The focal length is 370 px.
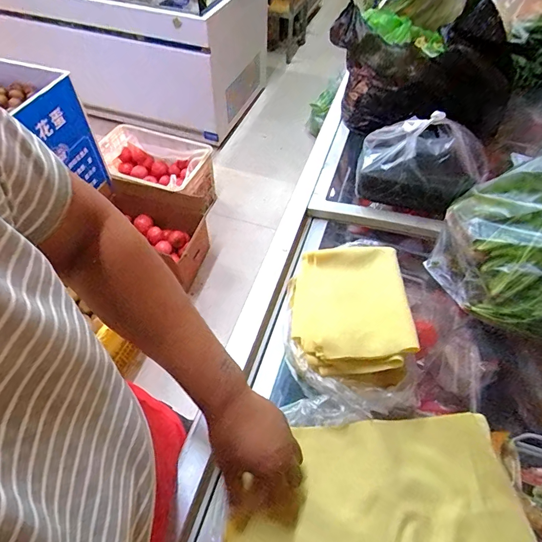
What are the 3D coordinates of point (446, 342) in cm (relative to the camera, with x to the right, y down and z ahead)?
(33.5, 13.5, 70.5)

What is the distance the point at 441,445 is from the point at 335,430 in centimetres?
13.6

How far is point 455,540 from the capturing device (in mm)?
421

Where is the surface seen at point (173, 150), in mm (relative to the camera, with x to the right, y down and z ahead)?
(-511, -631, 1939)

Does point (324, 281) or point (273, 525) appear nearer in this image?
point (273, 525)

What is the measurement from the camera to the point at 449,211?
25.04 inches

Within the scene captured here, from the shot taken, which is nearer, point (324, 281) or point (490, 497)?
point (490, 497)

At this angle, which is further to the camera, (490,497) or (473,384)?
(473,384)

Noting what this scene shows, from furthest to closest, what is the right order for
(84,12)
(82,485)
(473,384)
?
(84,12) → (473,384) → (82,485)

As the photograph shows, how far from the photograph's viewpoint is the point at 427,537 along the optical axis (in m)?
0.422

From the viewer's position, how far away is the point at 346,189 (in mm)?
990

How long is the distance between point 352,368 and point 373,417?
6.7 centimetres

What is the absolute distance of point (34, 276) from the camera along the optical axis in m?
0.243

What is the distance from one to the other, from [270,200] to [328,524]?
1.976 meters

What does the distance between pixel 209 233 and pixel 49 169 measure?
152.6 centimetres

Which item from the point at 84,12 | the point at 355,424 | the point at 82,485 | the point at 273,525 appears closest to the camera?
the point at 82,485

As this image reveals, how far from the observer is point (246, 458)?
39.7cm

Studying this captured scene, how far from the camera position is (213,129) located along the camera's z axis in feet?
7.489

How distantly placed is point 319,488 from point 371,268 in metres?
0.311

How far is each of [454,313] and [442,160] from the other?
0.282 metres

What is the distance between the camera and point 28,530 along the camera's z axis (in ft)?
0.627

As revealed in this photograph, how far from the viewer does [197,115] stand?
2.352 meters

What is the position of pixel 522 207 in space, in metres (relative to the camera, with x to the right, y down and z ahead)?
(0.388, -0.097, 0.570)
